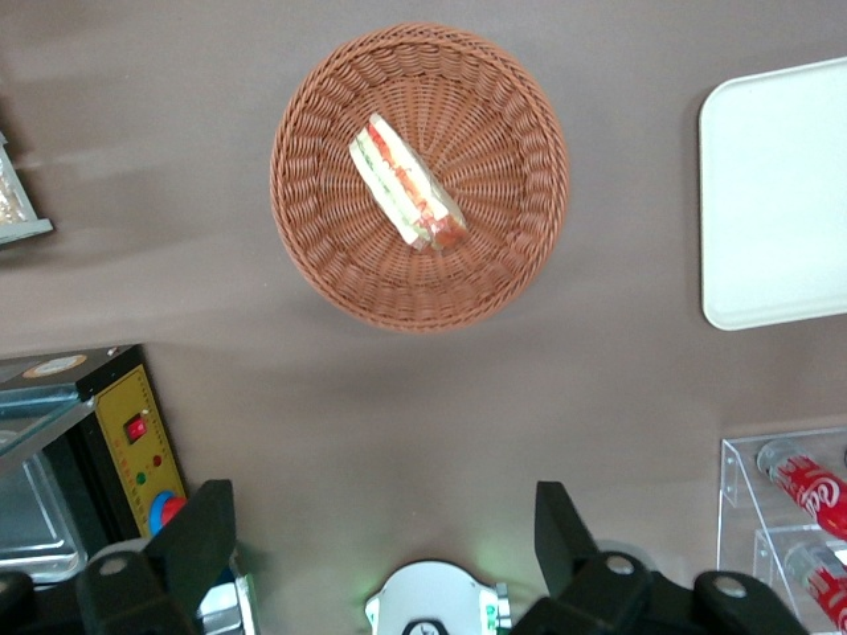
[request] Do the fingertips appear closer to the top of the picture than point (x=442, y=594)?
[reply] Yes
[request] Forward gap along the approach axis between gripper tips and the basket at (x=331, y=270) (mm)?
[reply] 405 mm
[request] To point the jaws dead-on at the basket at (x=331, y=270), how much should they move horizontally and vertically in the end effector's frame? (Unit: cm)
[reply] Left 8.9 cm, then up 4.4 cm
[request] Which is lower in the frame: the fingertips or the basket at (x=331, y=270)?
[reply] The fingertips
